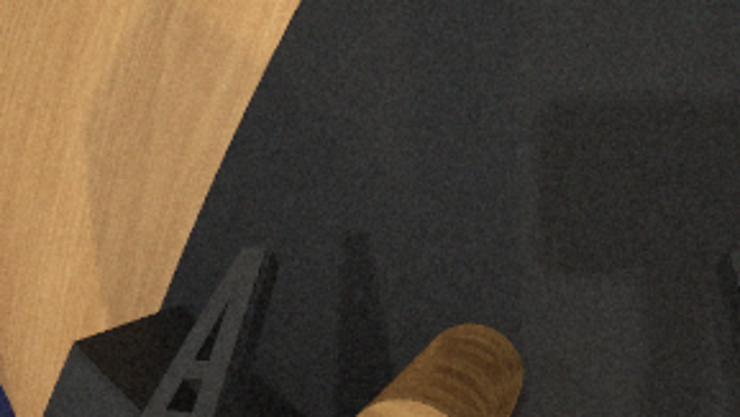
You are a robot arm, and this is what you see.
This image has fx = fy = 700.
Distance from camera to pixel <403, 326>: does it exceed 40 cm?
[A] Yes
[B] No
B
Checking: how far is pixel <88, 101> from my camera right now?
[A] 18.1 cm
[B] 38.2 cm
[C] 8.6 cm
A
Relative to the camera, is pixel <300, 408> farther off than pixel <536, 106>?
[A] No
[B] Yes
B
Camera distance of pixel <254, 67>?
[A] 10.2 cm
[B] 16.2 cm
B
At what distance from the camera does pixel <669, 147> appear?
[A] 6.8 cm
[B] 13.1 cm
B
